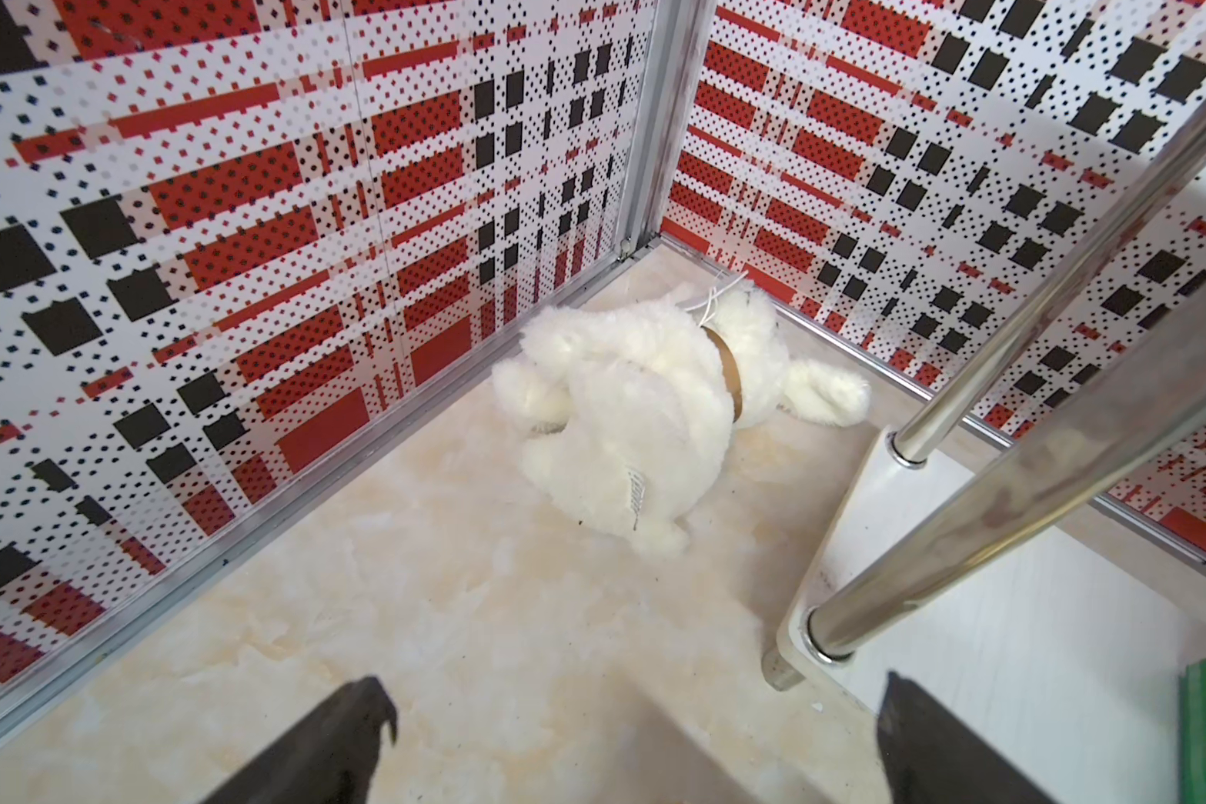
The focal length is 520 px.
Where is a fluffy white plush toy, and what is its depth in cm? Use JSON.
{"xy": [634, 388], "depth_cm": 29.4}
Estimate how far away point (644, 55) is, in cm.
48.9
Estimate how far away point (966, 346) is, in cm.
53.2
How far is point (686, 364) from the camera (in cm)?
33.7
